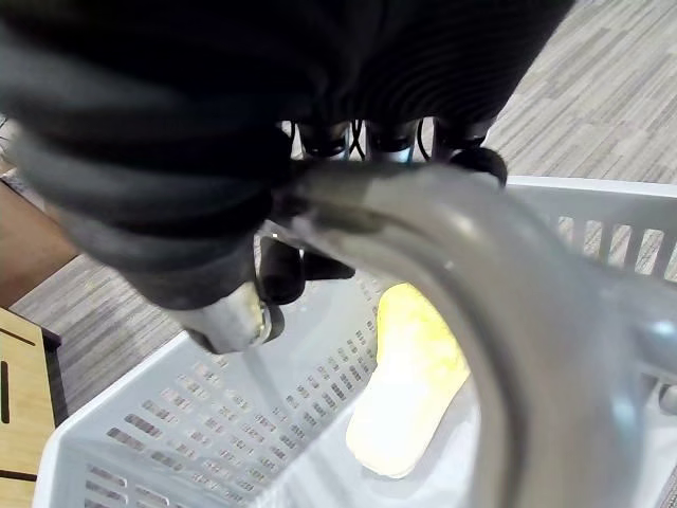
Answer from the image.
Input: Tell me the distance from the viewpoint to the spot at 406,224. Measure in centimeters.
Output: The range from the camera to the spot at 406,224 is 6.6 centimeters.
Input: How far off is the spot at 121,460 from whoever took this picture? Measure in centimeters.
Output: The camera is separated from the spot at 121,460 by 23.0 centimeters.
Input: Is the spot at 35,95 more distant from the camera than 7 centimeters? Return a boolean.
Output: False
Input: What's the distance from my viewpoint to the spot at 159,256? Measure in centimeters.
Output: From the viewpoint of this photo, the spot at 159,256 is 6.4 centimeters away.
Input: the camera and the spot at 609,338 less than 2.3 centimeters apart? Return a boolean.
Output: False
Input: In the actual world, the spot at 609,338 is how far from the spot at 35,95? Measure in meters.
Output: As the crow flies, the spot at 609,338 to the spot at 35,95 is 0.095 meters.
